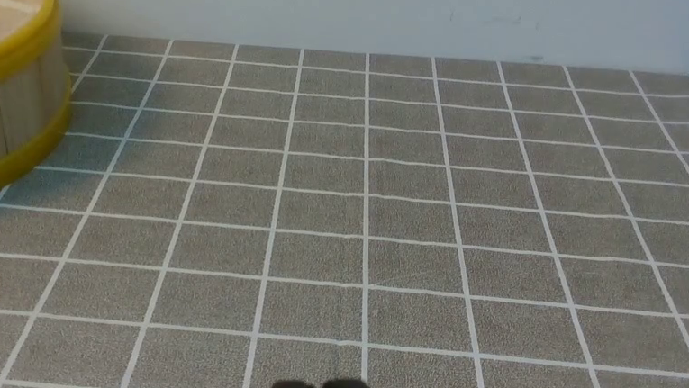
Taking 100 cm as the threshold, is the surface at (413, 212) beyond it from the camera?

No.

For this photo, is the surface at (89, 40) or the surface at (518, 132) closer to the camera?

surface at (518, 132)

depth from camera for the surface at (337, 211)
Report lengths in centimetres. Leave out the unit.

42.1

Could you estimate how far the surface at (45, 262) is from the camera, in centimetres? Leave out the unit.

36.9

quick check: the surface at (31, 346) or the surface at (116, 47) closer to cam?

surface at (31, 346)

